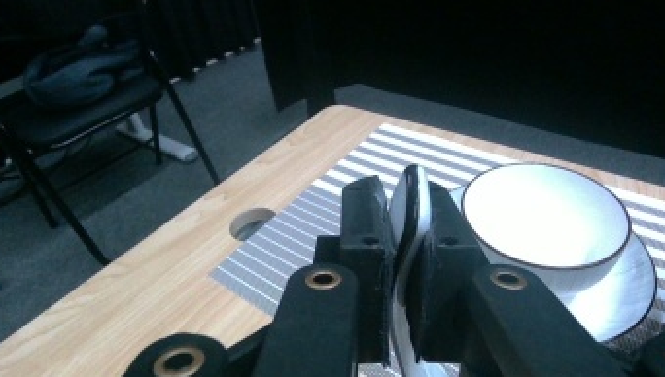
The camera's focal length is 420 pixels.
From the camera, how far is pixel (14, 173) in cm? 173 centimetres
Now determine: the bowl at (545, 212) or pixel (459, 90), which is farther from the camera? pixel (459, 90)
Which is closer: pixel (247, 107), pixel (450, 86)? pixel (450, 86)
Estimate the camera's range to pixel (70, 195). (in cm) 159 centimetres
